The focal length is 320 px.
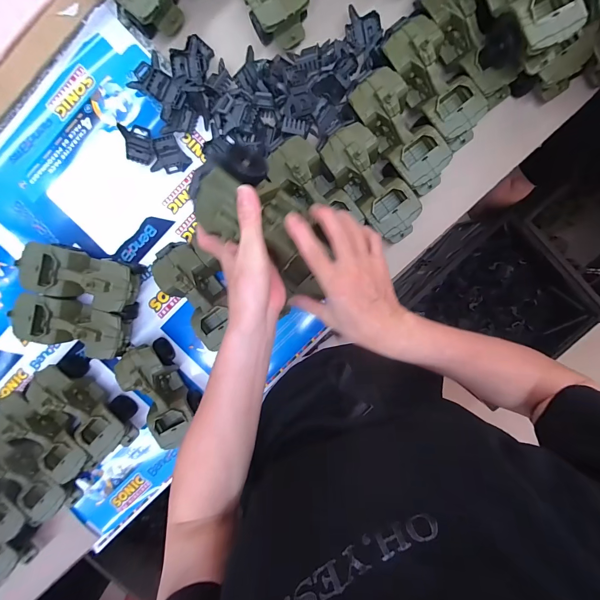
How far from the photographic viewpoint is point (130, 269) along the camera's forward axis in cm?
50.5

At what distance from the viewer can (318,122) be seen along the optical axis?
0.52m

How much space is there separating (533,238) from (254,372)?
959mm

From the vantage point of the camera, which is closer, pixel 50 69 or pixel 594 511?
pixel 594 511

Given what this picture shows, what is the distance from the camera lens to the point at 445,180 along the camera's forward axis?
4.032 feet

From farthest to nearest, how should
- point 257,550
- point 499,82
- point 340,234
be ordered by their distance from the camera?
1. point 499,82
2. point 340,234
3. point 257,550

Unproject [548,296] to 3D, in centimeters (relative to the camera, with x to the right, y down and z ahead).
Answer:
(79.7, -1.0, 102.2)

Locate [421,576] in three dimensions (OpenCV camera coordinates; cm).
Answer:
(6.3, 14.4, 16.6)

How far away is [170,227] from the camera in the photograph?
0.55 meters

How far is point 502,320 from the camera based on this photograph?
1026mm

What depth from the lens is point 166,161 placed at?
0.53 metres

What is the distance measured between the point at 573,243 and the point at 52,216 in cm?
153.5

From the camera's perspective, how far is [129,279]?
502mm

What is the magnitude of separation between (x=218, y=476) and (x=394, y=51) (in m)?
0.58

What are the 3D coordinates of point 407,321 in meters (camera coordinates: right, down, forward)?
(0.106, 0.021, 0.313)

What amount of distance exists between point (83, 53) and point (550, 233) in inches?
55.13

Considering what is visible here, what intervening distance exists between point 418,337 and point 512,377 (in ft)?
0.33

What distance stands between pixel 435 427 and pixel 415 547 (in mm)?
104

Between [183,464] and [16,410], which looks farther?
[16,410]

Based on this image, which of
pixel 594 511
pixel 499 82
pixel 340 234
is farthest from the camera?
pixel 499 82

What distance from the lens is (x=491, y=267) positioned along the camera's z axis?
3.301 feet

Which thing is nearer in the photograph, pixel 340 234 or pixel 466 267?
pixel 340 234

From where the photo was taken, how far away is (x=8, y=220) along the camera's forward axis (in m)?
0.55
